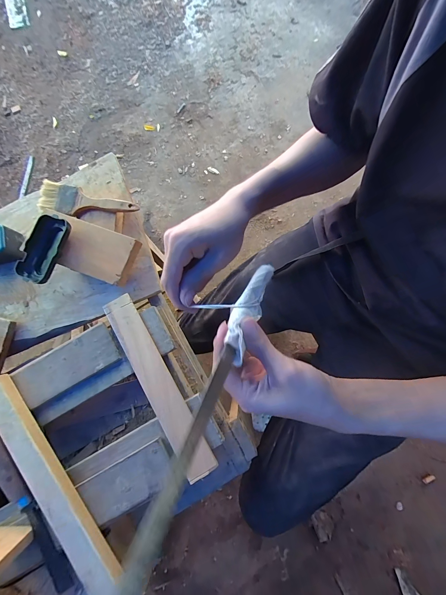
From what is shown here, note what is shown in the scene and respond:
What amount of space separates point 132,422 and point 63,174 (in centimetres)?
125.6

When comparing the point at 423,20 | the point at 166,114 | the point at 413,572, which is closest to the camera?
the point at 423,20

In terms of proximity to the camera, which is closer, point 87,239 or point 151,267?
point 87,239

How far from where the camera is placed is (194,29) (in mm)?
1329

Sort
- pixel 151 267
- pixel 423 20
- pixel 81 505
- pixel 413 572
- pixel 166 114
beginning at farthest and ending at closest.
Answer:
pixel 166 114, pixel 413 572, pixel 151 267, pixel 81 505, pixel 423 20

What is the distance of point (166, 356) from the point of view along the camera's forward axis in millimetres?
423

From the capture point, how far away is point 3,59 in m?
1.29

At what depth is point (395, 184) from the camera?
295mm

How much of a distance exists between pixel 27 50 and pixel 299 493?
2114 millimetres

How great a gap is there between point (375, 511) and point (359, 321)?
1004 millimetres

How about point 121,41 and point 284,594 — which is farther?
point 121,41

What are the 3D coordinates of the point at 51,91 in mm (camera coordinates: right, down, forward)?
(-850, -1023, 1280)

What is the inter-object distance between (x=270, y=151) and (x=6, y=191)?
125.4 centimetres

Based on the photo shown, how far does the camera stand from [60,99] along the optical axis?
4.178 feet

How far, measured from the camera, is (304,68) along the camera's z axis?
127.6 centimetres

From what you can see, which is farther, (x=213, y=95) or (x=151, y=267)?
(x=213, y=95)

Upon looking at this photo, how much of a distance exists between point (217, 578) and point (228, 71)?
2171 millimetres

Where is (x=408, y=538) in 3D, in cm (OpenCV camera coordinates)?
(66.3, 85.9, 92.1)

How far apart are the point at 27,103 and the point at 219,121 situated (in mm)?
939

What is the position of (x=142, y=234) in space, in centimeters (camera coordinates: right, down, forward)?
(-15.3, -12.0, 48.9)

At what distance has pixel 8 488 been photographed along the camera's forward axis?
36.0 cm

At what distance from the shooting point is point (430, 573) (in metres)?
0.90

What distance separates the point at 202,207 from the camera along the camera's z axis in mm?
1203
